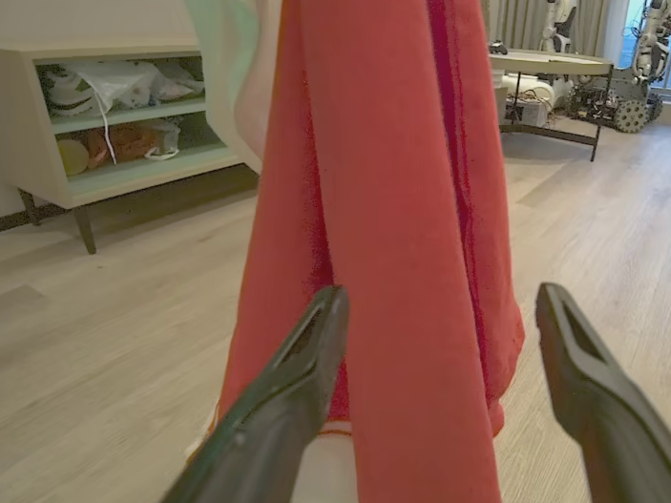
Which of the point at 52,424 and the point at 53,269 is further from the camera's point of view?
the point at 53,269

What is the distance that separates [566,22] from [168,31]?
7.755ft

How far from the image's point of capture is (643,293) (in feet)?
3.588

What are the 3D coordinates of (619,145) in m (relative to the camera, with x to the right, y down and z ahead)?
(1.574, -0.586, 2.395)

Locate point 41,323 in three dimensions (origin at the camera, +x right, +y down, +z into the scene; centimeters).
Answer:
(-60.6, 14.8, 116.2)

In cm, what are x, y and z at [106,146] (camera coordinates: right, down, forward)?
(-65.4, -30.9, 154.7)

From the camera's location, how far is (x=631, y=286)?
3.708ft

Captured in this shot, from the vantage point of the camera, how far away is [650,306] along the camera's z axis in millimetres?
1046

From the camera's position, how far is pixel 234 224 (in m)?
1.581

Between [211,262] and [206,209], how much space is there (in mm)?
408

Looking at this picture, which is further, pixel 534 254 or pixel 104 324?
pixel 534 254

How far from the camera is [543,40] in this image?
2928 mm

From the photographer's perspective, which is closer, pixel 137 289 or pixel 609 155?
pixel 137 289

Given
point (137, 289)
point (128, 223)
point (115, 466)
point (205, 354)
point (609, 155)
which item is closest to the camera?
point (115, 466)

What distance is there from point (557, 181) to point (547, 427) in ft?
4.494

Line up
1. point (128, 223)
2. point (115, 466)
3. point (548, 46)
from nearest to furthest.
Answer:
point (115, 466)
point (128, 223)
point (548, 46)

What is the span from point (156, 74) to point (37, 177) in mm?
407

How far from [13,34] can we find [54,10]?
136 mm

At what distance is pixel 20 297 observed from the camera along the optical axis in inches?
50.01

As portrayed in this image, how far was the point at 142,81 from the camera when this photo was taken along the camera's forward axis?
1441mm

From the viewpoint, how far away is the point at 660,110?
2903mm

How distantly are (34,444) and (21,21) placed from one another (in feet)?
3.926

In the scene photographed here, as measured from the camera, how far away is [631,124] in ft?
8.961
